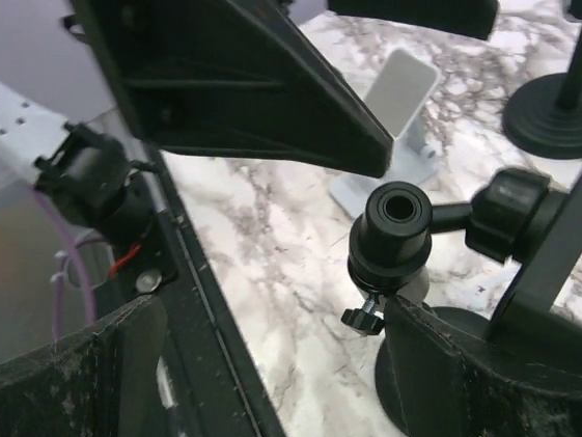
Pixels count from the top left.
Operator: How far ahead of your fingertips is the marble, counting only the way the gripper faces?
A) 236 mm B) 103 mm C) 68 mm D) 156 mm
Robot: A
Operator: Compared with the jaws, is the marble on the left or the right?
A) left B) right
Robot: A
